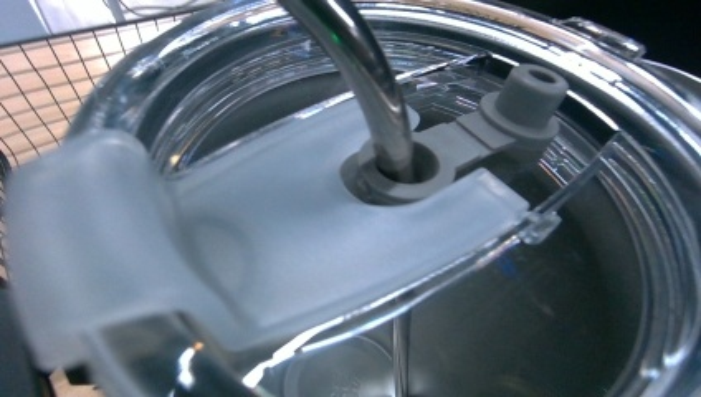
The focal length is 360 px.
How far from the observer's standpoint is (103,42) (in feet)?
1.21

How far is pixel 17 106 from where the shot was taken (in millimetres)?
293

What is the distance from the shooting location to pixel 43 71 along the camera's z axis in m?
0.33

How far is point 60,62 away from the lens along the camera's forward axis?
0.34m

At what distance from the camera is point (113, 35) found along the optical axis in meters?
0.38

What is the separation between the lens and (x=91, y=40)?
37.0 centimetres

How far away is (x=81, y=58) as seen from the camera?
341mm
